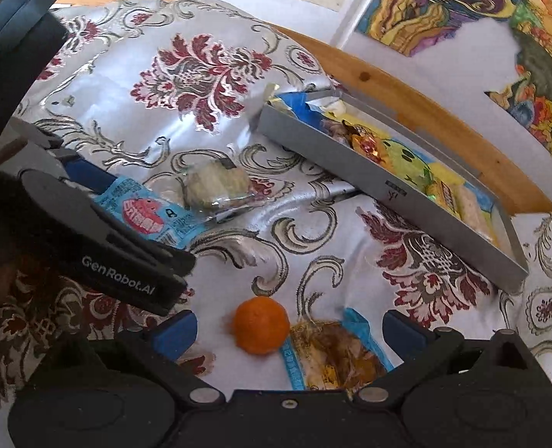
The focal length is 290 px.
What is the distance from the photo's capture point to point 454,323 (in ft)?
0.66

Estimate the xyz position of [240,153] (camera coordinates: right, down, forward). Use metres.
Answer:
(-0.041, -0.081, 0.322)

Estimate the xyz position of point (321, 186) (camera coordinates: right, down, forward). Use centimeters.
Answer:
(4.3, -3.6, 27.1)

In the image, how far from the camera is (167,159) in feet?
0.88

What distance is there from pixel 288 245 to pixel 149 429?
185mm

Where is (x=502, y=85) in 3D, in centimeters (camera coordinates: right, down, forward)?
(44.0, -28.7, 38.6)

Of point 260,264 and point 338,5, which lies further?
point 338,5

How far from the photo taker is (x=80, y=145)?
212mm

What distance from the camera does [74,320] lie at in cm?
12.7

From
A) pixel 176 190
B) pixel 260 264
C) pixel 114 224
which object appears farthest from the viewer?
pixel 176 190

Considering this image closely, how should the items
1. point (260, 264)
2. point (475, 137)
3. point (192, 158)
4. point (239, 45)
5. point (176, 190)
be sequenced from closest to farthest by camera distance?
1. point (260, 264)
2. point (176, 190)
3. point (192, 158)
4. point (239, 45)
5. point (475, 137)

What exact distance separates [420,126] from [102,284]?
1.693ft

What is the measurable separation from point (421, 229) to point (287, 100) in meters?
0.22

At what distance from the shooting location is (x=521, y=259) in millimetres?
250

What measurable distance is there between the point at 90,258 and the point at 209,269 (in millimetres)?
116

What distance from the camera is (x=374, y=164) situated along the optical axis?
0.872ft

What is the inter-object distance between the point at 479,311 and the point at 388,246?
0.11m

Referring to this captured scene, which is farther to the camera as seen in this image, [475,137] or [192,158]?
[475,137]

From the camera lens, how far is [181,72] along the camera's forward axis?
31.0 centimetres

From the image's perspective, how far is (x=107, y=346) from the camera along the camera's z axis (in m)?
0.07

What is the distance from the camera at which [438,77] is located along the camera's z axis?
0.45m

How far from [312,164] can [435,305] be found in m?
0.20

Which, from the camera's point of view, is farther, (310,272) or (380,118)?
(380,118)
